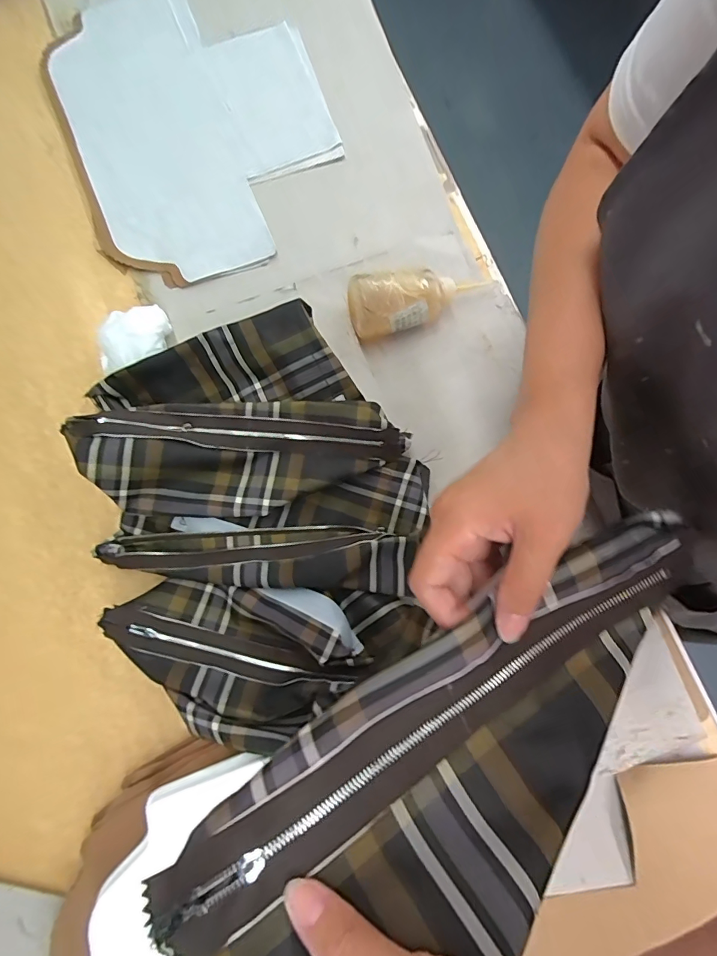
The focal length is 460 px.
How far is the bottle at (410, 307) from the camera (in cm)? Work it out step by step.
Edges: (347, 303), (491, 285)
Physical size ≈ 16.2 cm
Apparent size = √((491 − 347)² + (303 − 285)²) = 145 px
Distance from the camera = focal length × physical size ÷ apparent size = 460 × 16.2 ÷ 145 = 51.4 cm
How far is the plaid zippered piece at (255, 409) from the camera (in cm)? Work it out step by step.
Edges: (81, 476), (343, 367)
Physical size ≈ 29.0 cm
Apparent size = √((343 − 81)² + (476 − 367)²) = 284 px
Distance from the camera = focal length × physical size ÷ apparent size = 460 × 29.0 ÷ 284 = 47.0 cm
